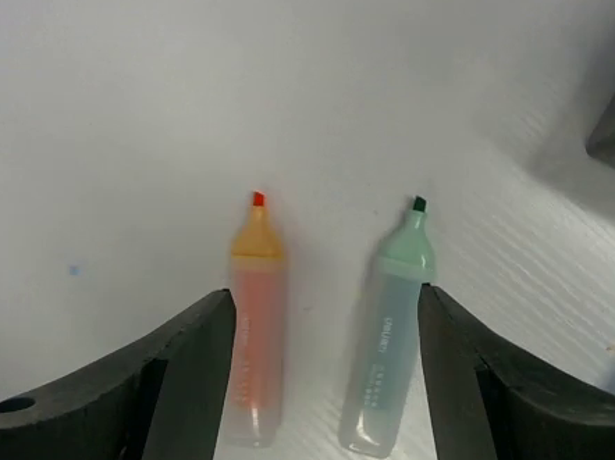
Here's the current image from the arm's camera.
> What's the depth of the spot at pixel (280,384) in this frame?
22.9cm.
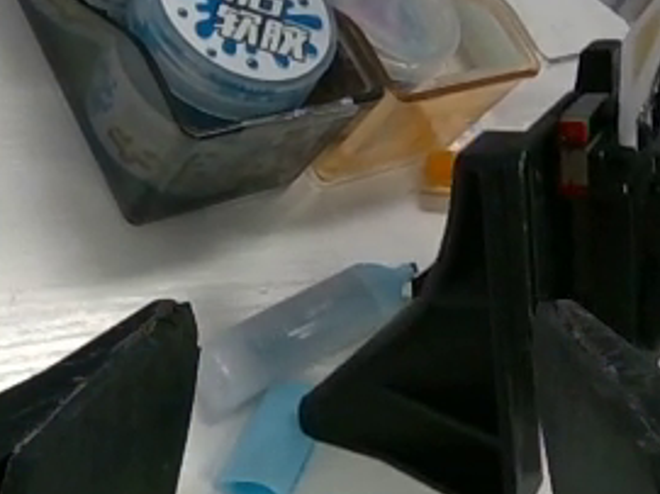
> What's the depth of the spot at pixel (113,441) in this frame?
11.1cm.
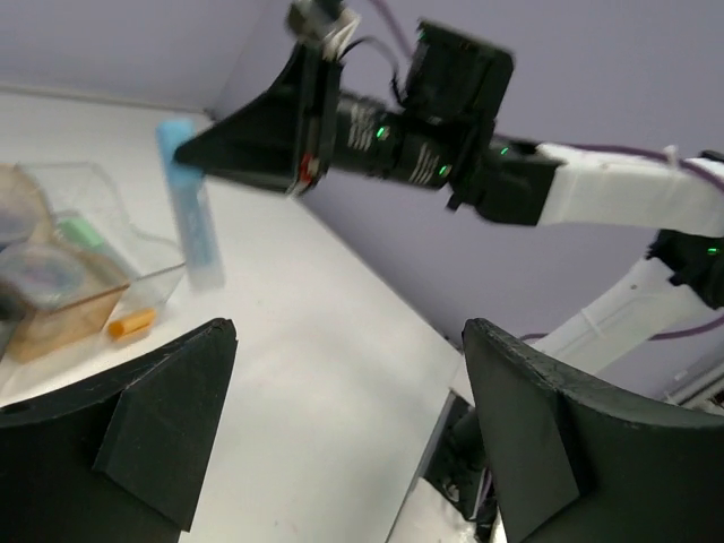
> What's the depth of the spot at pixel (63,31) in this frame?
58.6cm.
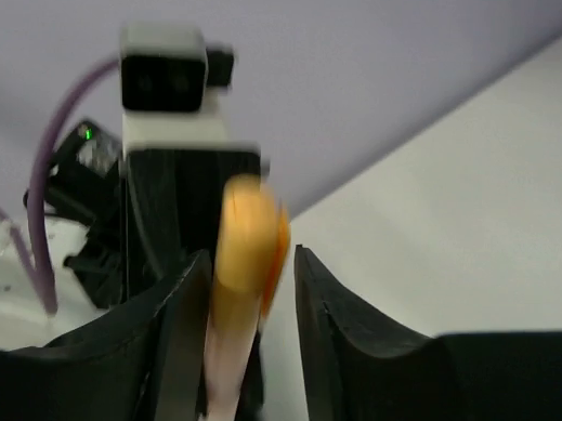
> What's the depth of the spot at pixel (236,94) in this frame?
63.3cm.
